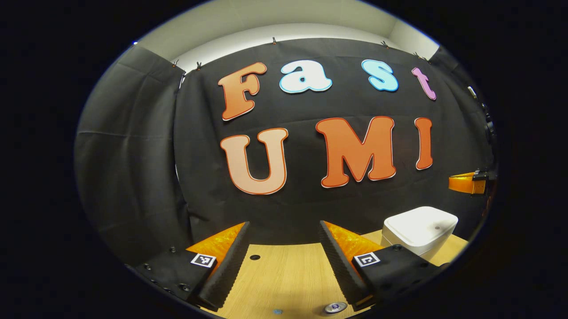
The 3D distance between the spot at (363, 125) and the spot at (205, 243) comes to 62 cm.
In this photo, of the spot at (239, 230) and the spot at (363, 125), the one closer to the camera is the spot at (239, 230).
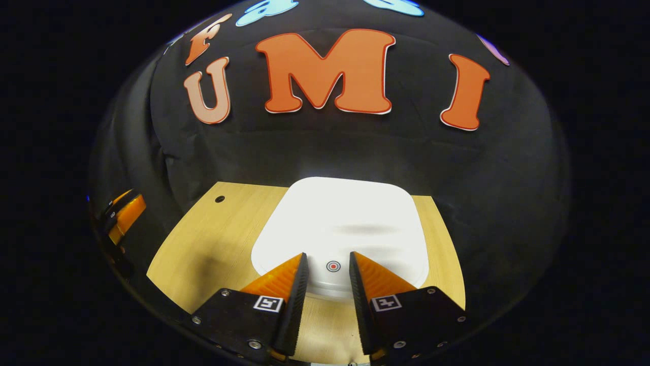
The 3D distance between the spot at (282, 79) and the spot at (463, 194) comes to 79 cm.
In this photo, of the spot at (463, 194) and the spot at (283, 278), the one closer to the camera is the spot at (283, 278).
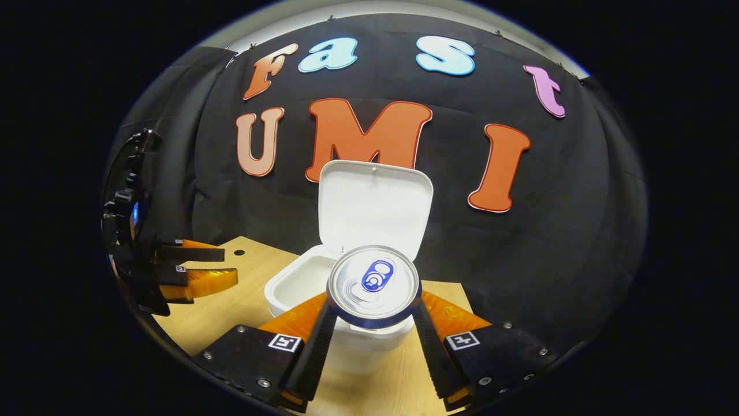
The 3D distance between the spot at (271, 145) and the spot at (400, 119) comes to 43 cm.
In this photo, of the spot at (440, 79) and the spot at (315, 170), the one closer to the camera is the spot at (440, 79).
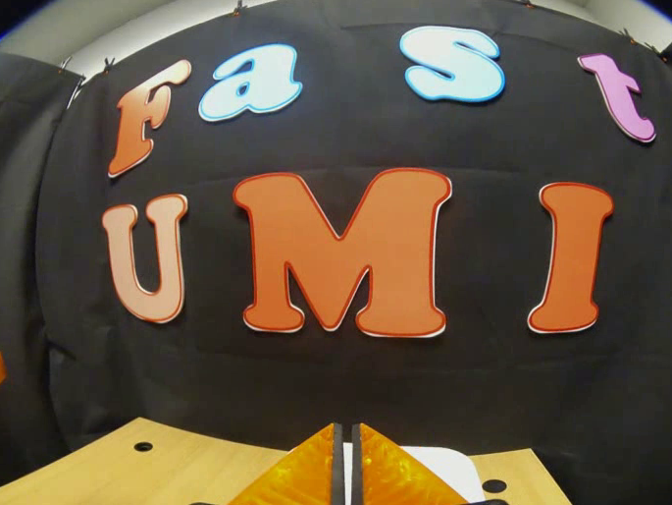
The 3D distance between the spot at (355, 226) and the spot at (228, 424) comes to 58 cm.
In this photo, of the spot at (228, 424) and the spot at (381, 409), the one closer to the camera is the spot at (381, 409).
